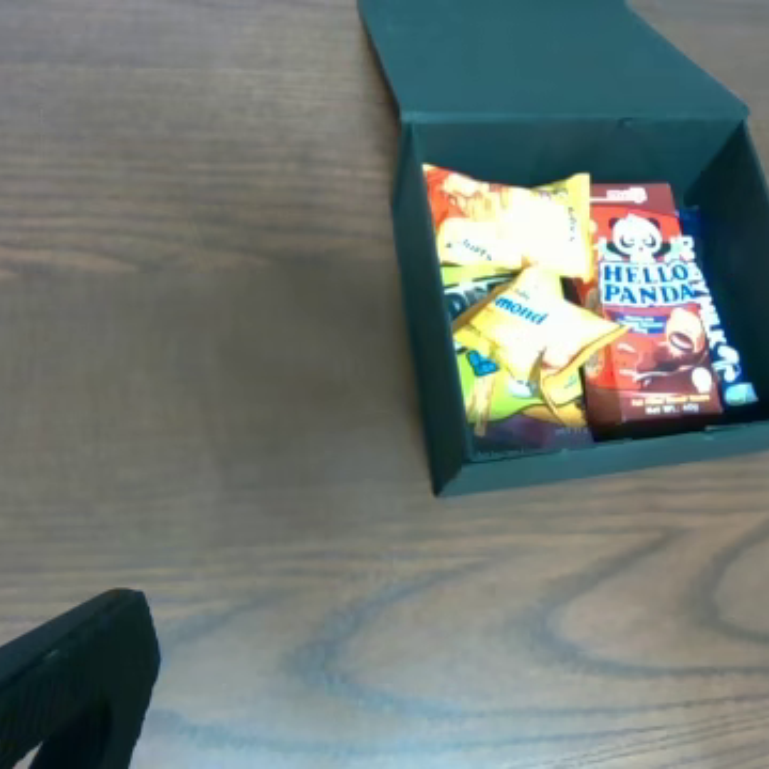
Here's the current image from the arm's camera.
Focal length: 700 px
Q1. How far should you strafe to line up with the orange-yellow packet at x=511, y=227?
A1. That's 2.3 centimetres right.

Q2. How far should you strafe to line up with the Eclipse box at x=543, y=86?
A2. That's 4.3 centimetres right.

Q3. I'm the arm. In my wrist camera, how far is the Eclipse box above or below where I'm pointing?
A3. Roughly 5.2 centimetres up.

